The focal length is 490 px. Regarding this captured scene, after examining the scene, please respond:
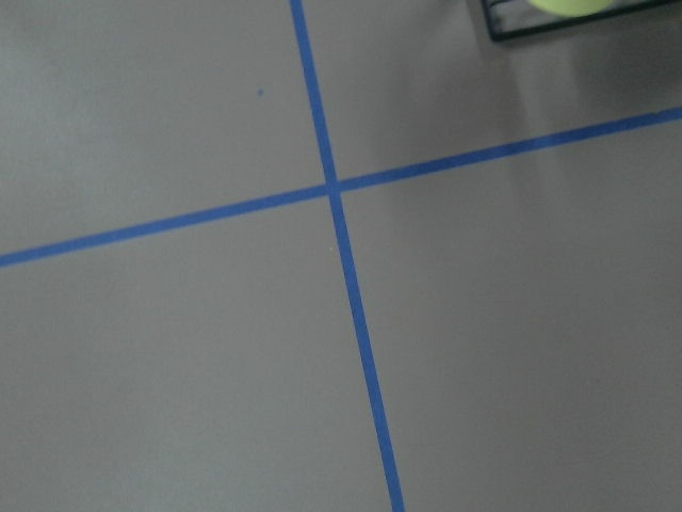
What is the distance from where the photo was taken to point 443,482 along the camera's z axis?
15.83 inches

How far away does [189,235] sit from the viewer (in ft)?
1.377

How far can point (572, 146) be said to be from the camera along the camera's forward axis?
1.323ft

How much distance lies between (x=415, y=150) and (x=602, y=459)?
291 mm

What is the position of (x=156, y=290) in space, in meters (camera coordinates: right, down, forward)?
(-0.157, 0.028, 0.420)

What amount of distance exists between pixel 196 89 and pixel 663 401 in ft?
1.516

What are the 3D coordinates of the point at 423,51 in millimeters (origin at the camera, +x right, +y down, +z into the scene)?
(69, -172, 412)

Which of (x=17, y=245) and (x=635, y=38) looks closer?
(x=635, y=38)

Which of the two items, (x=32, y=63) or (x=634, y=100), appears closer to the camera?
(x=634, y=100)

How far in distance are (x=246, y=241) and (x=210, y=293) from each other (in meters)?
0.054

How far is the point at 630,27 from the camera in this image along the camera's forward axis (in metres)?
0.403

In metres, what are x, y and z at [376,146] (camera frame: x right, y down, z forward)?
(0.030, -0.093, 0.412)

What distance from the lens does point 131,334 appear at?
1.379ft

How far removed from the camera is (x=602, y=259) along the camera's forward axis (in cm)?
40.0

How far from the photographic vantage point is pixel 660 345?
39.5 cm

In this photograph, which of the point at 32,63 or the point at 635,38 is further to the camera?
the point at 32,63

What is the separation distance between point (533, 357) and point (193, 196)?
312mm

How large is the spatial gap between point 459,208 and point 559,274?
97 millimetres

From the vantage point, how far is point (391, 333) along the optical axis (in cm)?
40.8

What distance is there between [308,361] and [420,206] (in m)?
0.158

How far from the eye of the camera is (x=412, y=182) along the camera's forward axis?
41.0 centimetres
